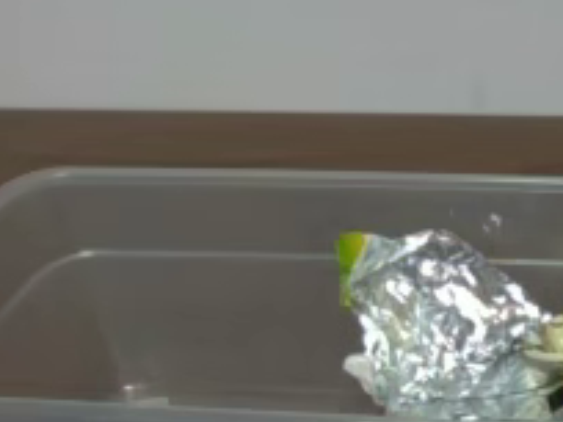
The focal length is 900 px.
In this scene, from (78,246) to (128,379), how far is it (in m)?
0.064

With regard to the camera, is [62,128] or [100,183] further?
[62,128]

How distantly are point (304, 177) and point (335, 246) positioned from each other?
2.9 centimetres

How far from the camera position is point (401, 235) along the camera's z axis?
329 mm

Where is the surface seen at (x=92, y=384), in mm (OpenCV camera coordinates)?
(-72, 70, 384)

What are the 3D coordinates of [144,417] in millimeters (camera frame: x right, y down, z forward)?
(-31, 50, 228)

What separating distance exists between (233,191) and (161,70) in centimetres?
34.2

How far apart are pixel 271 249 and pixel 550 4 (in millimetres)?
311

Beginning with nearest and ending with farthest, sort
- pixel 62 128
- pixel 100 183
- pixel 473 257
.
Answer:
pixel 473 257, pixel 100 183, pixel 62 128

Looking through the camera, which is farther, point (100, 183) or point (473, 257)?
point (100, 183)

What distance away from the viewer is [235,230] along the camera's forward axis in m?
0.351

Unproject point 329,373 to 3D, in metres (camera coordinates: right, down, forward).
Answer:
(0.020, 0.066, 0.370)

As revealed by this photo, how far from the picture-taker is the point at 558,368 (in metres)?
0.272

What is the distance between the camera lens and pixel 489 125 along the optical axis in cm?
59.5

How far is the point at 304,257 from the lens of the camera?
0.347 metres

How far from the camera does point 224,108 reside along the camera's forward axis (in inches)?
26.33

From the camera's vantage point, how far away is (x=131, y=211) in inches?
14.19

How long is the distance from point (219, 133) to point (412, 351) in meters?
0.341

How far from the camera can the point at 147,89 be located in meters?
0.679

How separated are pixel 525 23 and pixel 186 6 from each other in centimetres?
22.6

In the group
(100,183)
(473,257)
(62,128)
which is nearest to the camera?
(473,257)

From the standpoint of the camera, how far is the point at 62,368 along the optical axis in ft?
1.207
